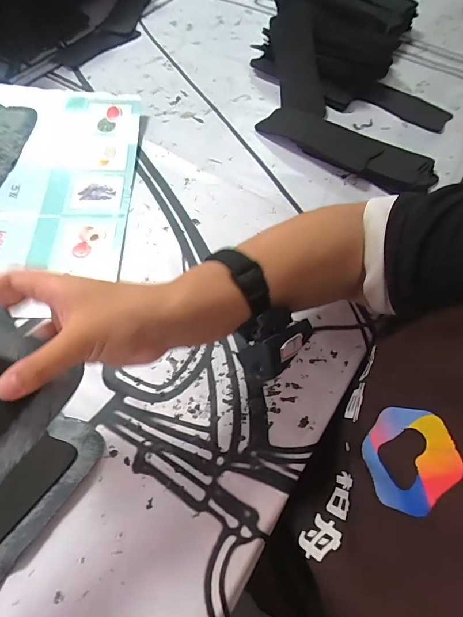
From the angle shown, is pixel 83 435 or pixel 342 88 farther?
pixel 342 88

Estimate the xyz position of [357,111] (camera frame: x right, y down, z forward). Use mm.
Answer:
(214, -335, 604)

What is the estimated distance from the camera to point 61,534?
29.9 cm

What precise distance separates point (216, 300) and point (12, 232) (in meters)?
0.354

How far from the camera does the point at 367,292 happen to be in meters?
0.331

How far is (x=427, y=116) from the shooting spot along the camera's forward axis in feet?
1.942

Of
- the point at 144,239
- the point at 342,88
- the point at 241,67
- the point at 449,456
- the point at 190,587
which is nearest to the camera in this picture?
the point at 449,456

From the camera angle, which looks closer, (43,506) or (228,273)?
(228,273)

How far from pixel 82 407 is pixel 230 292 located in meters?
0.205

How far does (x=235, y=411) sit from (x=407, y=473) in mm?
159

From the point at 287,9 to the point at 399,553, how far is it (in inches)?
34.97

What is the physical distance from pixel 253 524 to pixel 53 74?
0.793 metres

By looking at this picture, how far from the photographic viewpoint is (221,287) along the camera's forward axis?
26.2 cm

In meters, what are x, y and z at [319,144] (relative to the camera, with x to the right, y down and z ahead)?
(0.130, -0.242, 0.524)

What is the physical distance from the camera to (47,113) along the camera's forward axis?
0.561 m

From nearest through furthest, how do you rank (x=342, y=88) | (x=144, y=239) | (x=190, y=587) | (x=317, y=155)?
(x=190, y=587) → (x=144, y=239) → (x=317, y=155) → (x=342, y=88)

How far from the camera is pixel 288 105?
61.4 cm

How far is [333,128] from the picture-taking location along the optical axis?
0.554m

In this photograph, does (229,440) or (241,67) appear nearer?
(229,440)

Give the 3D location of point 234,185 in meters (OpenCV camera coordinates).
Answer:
(0.004, -0.180, 0.518)

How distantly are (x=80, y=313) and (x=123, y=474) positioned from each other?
18.3 cm

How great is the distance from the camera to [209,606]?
0.280 meters

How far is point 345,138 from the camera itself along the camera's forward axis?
52.8 centimetres
